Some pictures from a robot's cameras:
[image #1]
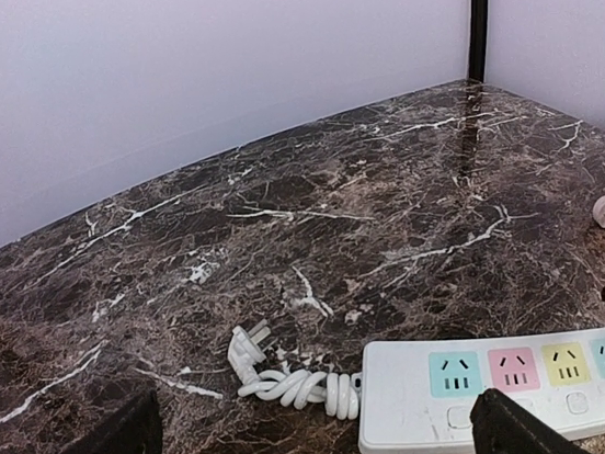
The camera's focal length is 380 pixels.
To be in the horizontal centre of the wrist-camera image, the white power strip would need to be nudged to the left.
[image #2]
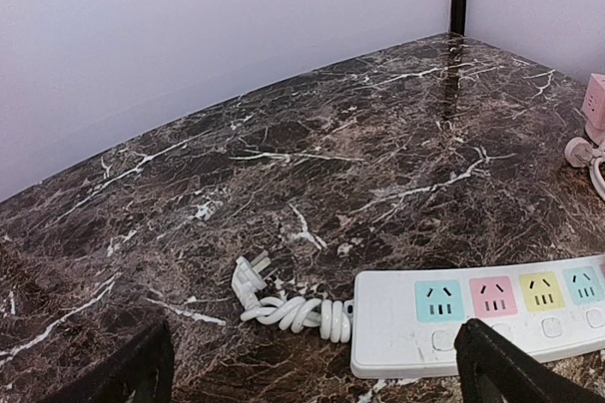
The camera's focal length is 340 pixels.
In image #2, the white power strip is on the right.
